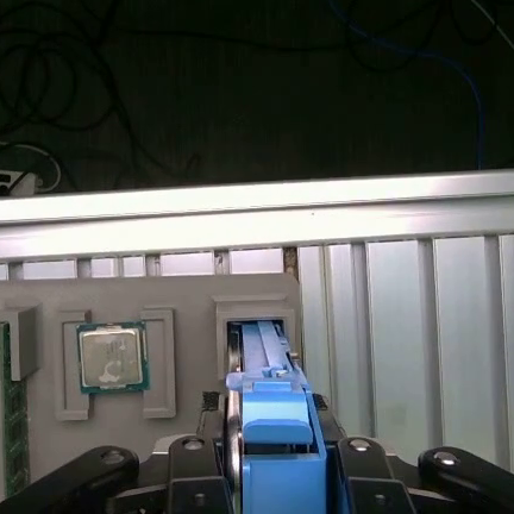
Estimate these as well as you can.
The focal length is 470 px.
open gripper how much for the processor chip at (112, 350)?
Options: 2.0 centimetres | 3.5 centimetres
3.5 centimetres
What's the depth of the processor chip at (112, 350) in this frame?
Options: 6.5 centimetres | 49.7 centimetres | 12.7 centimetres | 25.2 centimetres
25.2 centimetres
